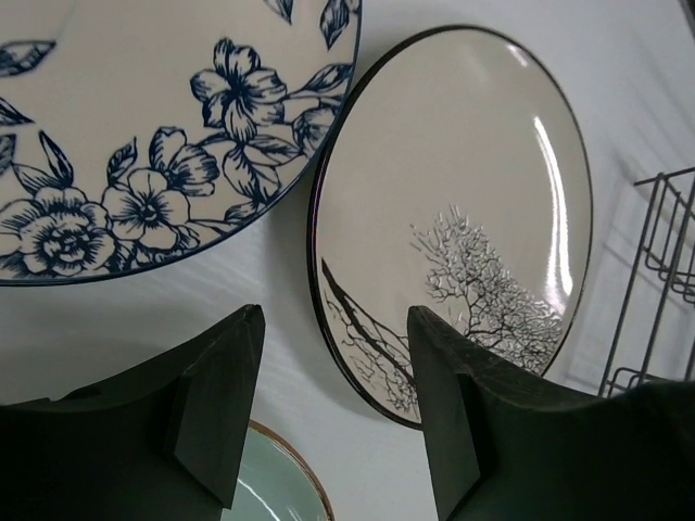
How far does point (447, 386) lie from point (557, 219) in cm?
23.7

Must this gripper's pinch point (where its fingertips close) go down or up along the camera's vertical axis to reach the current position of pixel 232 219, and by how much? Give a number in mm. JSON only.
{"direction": "up", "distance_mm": 33}

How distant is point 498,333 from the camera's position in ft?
0.865

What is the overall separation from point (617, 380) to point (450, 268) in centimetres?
24.2

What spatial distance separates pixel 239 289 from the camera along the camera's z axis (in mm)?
177

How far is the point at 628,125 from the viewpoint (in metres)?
0.339

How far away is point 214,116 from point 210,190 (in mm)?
29

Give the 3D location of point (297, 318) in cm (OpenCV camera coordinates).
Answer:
(-2.4, 2.4, 19.3)

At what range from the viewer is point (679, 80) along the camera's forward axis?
38.3cm

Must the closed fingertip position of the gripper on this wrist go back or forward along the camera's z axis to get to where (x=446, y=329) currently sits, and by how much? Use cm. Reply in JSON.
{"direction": "back", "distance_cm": 3.3}

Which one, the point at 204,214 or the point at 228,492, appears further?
the point at 204,214

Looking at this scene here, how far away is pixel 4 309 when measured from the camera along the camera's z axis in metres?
0.136

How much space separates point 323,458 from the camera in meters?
0.209

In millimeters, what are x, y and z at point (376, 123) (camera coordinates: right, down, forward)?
(12, -69, 205)

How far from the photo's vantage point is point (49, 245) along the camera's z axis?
0.130m

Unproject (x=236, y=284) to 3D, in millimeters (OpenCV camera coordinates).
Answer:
(-47, 8, 176)

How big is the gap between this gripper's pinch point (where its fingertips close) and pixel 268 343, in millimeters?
52

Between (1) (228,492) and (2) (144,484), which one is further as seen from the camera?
(1) (228,492)

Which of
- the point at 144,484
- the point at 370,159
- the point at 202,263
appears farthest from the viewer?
the point at 370,159

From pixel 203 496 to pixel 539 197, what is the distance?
26.2 cm

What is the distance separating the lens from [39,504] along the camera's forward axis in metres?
0.049

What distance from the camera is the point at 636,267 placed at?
36.3 cm

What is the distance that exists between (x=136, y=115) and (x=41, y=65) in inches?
1.12

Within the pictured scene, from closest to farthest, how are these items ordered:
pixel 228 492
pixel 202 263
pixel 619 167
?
pixel 228 492, pixel 202 263, pixel 619 167

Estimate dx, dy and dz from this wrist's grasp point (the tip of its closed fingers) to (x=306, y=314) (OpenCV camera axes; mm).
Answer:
(-14, 6, 47)

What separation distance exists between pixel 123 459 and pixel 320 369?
14.6 centimetres

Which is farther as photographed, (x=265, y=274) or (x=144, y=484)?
(x=265, y=274)
